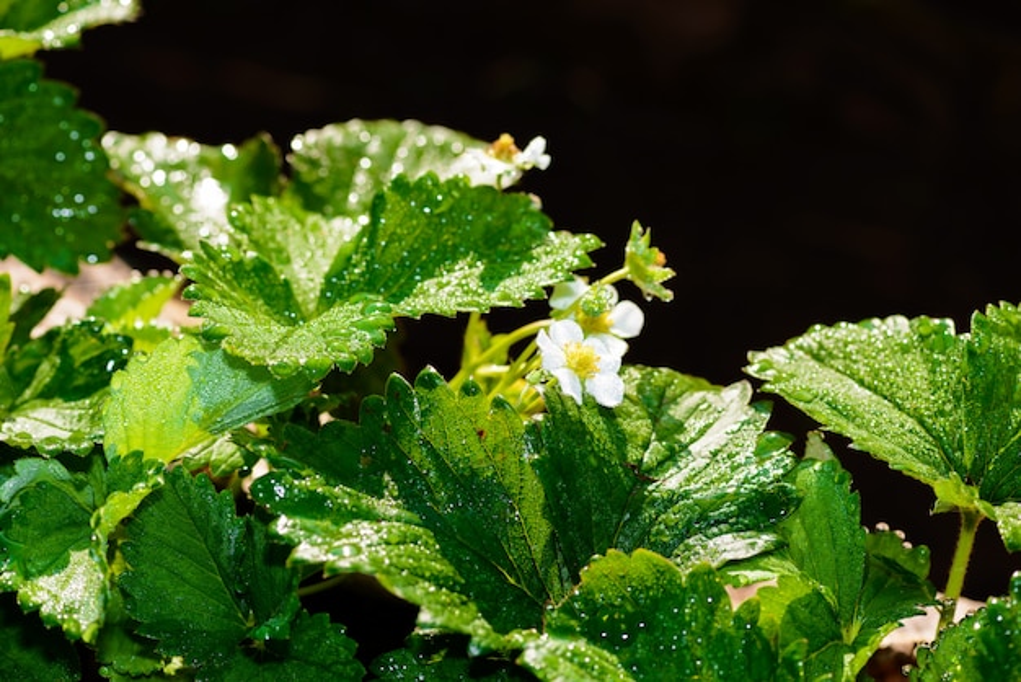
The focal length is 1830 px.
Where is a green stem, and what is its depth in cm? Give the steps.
Position in the image: (959, 565)
Edges: (941, 628), (974, 509)
Size in the image = √((974 − 941)² + (628 − 509)²) = 123 px
True size ≈ 2.6 cm
Distance = focal length × true size ÷ size in the image = 1830 × 2.6 ÷ 123 = 38.7 cm
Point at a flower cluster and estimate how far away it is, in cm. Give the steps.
Position in the image: (589, 340)
Edges: (579, 403), (589, 286)
Size in the image = √((589 − 579)² + (403 − 286)²) = 117 px
True size ≈ 2.5 cm
Distance = focal length × true size ÷ size in the image = 1830 × 2.5 ÷ 117 = 39.1 cm
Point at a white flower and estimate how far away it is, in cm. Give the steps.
Position in the image: (501, 162)
Edges: (449, 172), (547, 154)
Size in the image = √((547 − 449)² + (172 − 154)²) = 100 px
True size ≈ 2.3 cm
Distance = focal length × true size ÷ size in the image = 1830 × 2.3 ÷ 100 = 42.1 cm
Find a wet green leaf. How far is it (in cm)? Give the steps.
Position in the image: (371, 271)
Edges: (194, 304), (592, 239)
Size in the image = √((592 − 194)² + (304 − 239)²) = 403 px
True size ≈ 9.0 cm
Distance = focal length × true size ÷ size in the image = 1830 × 9.0 ÷ 403 = 40.9 cm
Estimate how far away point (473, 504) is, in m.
0.37
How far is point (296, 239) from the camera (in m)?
0.43
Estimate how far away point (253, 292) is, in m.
0.40
